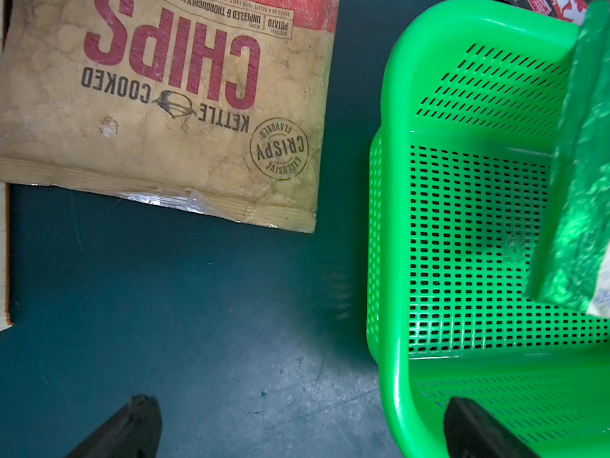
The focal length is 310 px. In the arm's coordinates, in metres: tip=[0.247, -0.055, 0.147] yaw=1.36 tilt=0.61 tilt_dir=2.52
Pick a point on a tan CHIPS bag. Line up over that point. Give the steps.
Tan CHIPS bag: pixel (160, 93)
Going straight down, the gripper lands at: (253, 332)
Offset right in the image ≈ -0.065 m
Offset up in the image ≈ 0.154 m
Image right, in the arm's axes = (cos(yaw), sin(yaw)) = (cos(1.36), sin(1.36)) = (0.209, 0.978)
Image up, in the arm's axes = (-sin(yaw), cos(yaw)) = (-0.978, 0.209)
Move = offset right × image right + offset up × image up = -0.065 × (0.209, 0.978) + 0.154 × (-0.978, 0.209) = (-0.164, -0.031) m
Goal = tip + move = (0.247, -0.055) + (-0.164, -0.031) = (0.083, -0.086) m
Distance to move = √((-0.164)² + (-0.031)²) = 0.167 m
Lined up before the move (within 0.02 m)? 0.167 ≥ 0.02, so no
